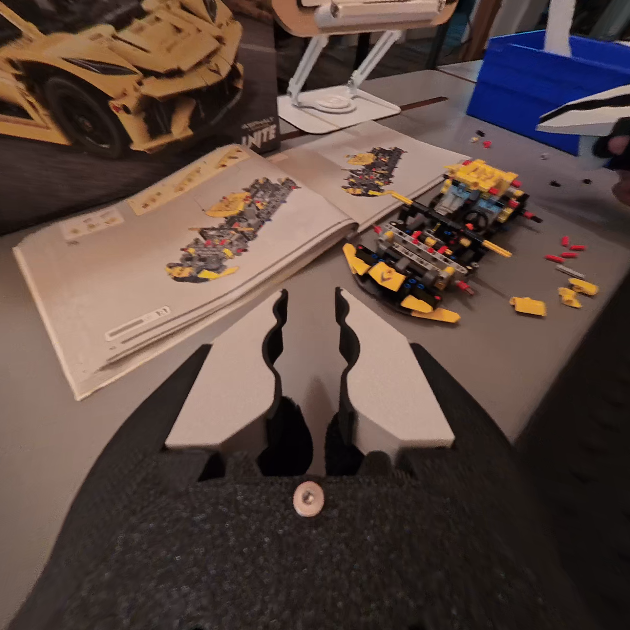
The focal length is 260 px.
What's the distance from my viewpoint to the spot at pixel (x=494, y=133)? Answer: It's 469 mm away.
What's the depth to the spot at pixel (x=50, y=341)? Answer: It's about 196 mm away.
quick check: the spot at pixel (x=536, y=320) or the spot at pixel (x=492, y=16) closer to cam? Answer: That would be the spot at pixel (x=536, y=320).
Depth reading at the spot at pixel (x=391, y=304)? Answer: Close to 228 mm.
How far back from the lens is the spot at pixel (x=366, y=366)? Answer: The depth is 85 mm.
